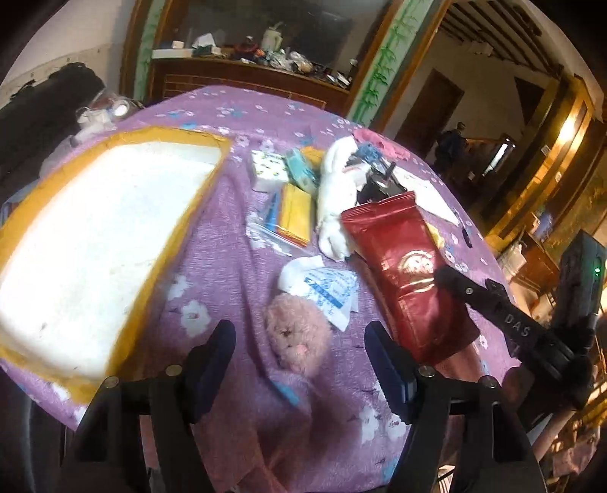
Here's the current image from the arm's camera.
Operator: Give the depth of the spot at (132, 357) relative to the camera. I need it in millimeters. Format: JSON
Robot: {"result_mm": 83}
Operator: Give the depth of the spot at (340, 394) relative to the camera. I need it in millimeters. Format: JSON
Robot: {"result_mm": 138}
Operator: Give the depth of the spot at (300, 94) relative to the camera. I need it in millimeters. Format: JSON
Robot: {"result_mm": 979}
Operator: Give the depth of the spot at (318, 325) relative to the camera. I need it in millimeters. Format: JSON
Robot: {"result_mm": 153}
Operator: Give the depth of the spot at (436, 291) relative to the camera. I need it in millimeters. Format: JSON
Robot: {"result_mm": 178}
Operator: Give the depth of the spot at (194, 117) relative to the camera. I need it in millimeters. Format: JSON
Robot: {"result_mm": 351}
